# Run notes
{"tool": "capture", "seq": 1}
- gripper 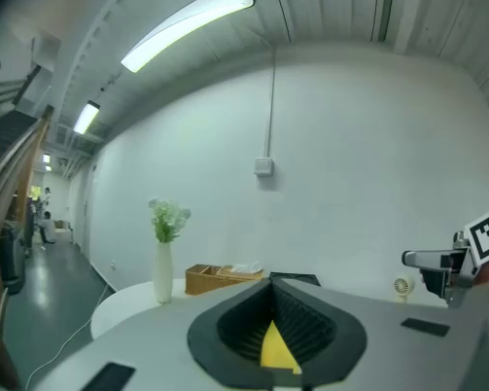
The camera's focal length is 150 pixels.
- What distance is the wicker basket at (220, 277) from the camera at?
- approx. 500 mm
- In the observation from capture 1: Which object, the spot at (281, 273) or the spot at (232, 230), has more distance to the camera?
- the spot at (232, 230)
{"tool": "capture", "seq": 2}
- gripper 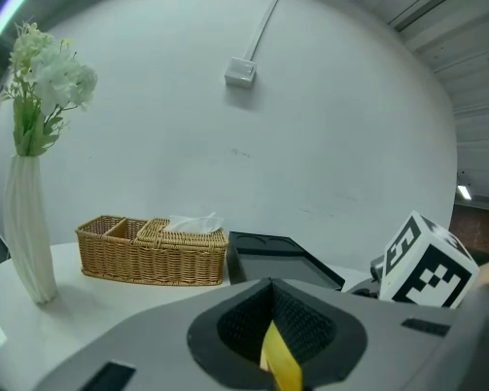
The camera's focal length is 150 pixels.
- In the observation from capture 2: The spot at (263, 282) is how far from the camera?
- approx. 96 mm
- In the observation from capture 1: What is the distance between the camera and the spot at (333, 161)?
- approx. 622 mm
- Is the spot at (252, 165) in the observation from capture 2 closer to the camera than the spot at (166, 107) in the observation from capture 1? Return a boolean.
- true
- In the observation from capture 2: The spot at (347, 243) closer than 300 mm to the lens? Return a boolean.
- false
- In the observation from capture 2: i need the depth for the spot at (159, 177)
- approx. 463 mm
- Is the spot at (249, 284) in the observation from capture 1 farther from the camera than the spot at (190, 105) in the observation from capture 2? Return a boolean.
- false
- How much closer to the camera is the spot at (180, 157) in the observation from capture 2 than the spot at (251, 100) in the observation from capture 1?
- 471 mm
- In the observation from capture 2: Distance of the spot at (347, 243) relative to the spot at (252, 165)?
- approx. 495 mm
